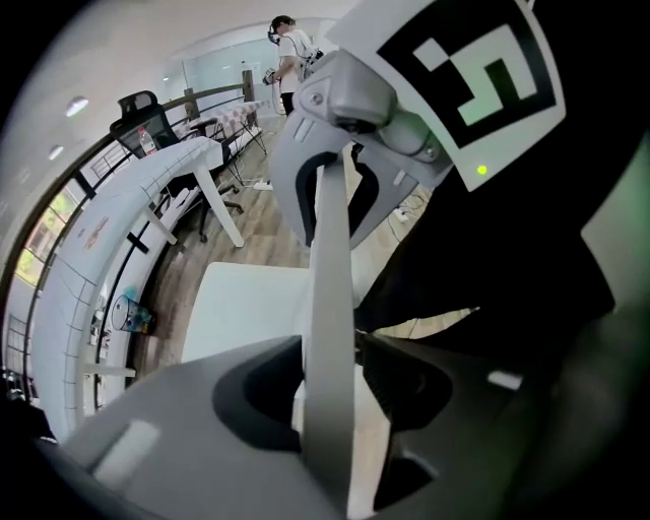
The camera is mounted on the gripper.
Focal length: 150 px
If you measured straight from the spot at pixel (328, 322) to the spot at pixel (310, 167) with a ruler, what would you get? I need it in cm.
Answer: ~9.1 cm
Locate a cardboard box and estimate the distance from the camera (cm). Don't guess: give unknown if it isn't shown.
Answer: unknown
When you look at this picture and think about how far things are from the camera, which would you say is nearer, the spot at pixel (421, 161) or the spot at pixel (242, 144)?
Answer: the spot at pixel (421, 161)
